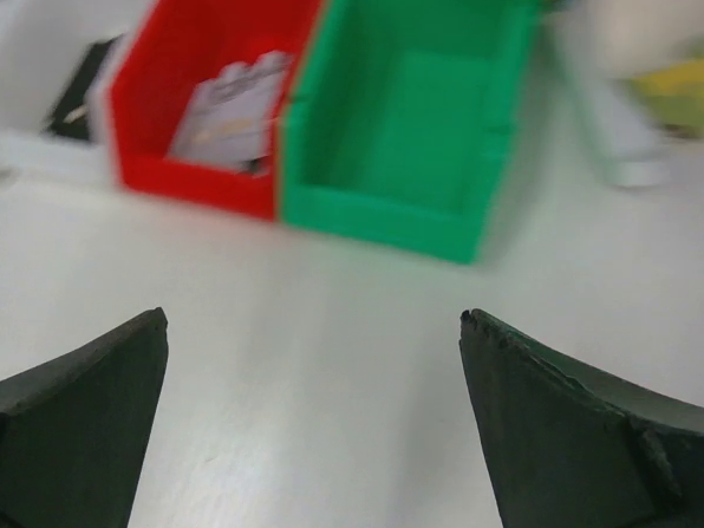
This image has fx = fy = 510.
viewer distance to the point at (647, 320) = 0.297 m
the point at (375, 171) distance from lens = 0.351 m
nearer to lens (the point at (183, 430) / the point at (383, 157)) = The point at (183, 430)
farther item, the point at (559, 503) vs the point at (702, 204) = The point at (702, 204)
